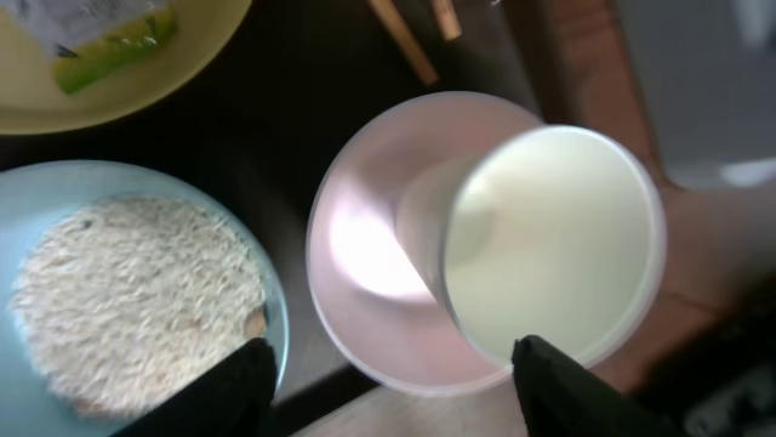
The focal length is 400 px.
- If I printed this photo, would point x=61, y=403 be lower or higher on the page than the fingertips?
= Lower.
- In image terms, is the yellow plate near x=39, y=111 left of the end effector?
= Yep.
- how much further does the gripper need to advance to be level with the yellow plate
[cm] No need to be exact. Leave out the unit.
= 8
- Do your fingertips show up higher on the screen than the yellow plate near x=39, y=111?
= Nope.
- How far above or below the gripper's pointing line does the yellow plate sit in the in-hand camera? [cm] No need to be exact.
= up 4
